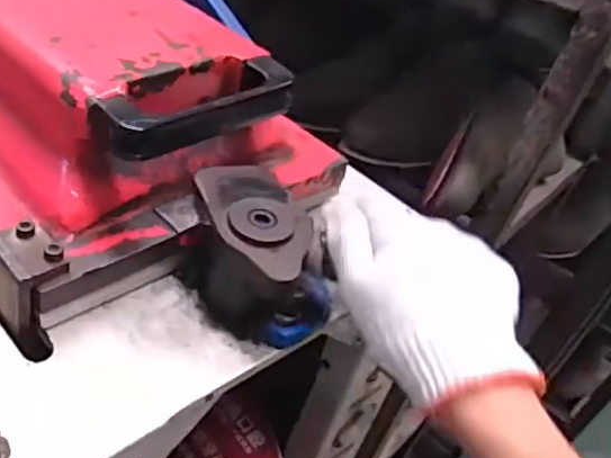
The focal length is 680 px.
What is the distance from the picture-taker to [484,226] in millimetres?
673

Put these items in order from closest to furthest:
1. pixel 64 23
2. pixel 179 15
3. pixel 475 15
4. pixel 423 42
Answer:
pixel 64 23
pixel 179 15
pixel 423 42
pixel 475 15

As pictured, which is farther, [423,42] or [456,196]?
[423,42]

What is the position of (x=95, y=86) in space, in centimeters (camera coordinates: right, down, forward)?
(-13.6, -9.2, 41.5)

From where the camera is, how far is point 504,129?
2.202ft

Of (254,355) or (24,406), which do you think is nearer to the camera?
(24,406)

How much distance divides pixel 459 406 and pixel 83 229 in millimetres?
247

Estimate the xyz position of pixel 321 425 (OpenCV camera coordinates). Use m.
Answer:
(0.009, 0.186, 0.657)

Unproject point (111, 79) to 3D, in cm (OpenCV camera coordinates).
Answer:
(-12.6, -9.7, 42.2)

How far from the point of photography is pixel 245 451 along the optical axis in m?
0.72

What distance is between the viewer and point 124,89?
1.379 ft

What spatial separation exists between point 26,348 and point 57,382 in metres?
0.03

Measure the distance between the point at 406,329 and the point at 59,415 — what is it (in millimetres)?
205

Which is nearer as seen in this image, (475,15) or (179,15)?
(179,15)

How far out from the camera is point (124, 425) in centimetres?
38.6

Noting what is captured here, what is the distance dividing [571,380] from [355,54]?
98.0cm

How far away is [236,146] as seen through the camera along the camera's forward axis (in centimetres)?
51.6

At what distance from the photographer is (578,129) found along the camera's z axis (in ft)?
2.86

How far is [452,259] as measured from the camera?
427 mm

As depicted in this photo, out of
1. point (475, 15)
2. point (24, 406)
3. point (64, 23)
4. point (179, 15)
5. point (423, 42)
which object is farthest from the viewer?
point (475, 15)

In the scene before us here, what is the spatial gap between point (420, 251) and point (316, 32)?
452 mm

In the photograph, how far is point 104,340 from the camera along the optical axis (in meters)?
0.42

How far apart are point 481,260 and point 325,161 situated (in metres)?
0.17
